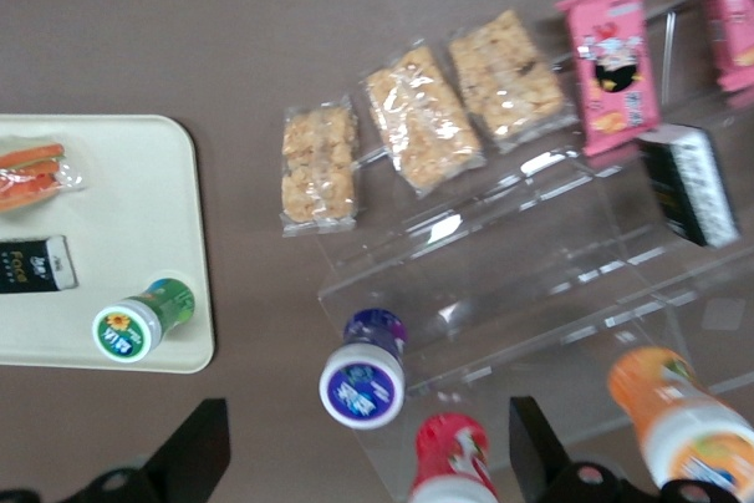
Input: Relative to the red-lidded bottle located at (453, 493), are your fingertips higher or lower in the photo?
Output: higher
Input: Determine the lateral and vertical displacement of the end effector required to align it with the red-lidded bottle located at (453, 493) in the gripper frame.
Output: 36 millimetres right, 100 millimetres down
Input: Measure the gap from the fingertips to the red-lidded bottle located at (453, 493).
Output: 142 millimetres
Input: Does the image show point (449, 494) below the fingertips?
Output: yes
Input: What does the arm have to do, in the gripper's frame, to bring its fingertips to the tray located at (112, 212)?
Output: 285 millimetres left, 37 millimetres up, 330 millimetres forward
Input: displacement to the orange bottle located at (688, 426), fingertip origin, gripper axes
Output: 152 millimetres right, 52 millimetres down, 78 millimetres forward
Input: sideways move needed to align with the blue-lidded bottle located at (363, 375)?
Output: 17 millimetres left
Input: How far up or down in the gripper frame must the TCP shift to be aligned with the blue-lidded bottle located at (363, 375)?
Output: 55 millimetres down
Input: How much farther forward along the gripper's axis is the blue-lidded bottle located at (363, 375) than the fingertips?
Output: 148 millimetres
